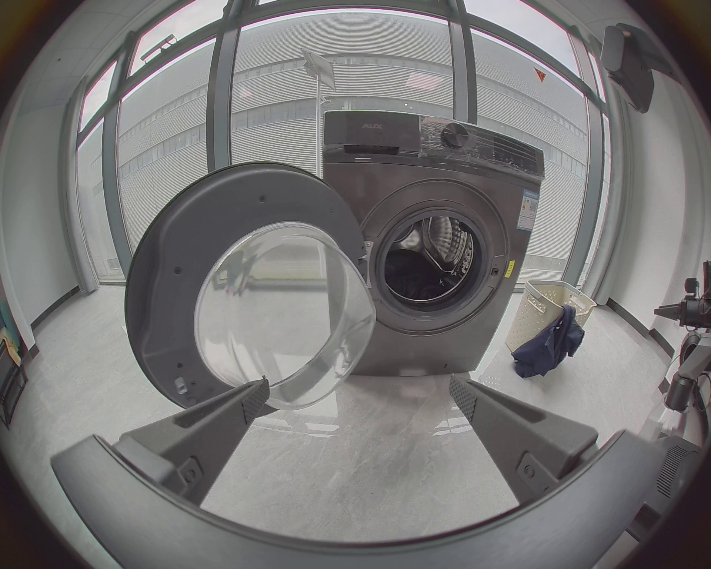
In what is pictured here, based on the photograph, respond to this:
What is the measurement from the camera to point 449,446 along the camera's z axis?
448 mm

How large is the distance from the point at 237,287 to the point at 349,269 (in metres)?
0.178

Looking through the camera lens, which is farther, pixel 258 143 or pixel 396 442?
pixel 258 143

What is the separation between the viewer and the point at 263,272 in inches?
9.39

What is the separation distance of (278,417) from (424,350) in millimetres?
547

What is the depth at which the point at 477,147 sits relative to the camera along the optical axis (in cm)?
33.6

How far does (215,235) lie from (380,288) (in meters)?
0.419

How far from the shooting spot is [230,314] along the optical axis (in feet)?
0.709

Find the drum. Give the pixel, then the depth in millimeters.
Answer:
(430, 259), 736 millimeters

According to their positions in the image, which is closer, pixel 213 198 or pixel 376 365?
pixel 213 198

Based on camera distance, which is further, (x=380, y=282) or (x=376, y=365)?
(x=376, y=365)

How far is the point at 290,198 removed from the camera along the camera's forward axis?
0.244 meters

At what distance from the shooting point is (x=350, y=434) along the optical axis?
504mm

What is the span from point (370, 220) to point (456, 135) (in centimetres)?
28.0

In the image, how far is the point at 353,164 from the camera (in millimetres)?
382

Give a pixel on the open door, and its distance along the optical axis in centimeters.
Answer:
(244,288), 22.4 centimeters

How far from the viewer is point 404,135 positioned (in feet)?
1.117

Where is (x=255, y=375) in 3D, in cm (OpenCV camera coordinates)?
(-15.8, 14.5, 26.7)

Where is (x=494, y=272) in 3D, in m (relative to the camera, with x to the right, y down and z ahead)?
(0.406, -0.033, 0.487)
